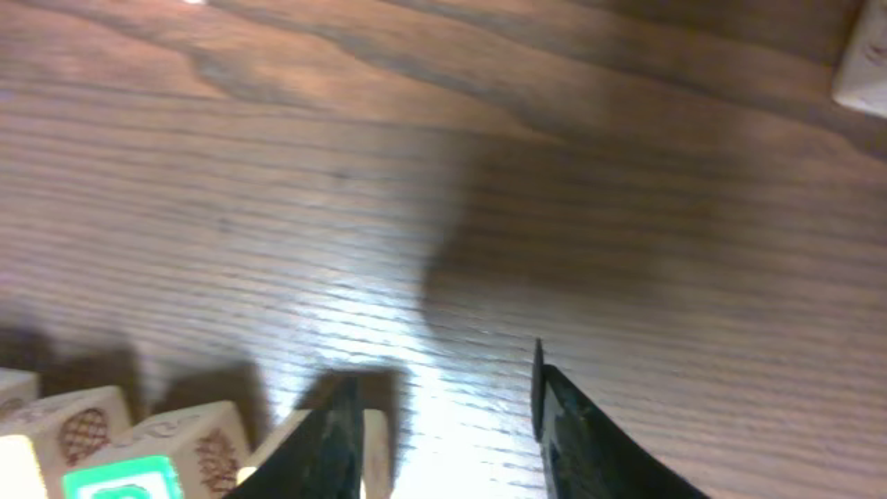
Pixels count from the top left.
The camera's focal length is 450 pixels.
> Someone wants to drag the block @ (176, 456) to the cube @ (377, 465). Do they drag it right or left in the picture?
Right.
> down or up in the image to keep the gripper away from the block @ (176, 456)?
Up.
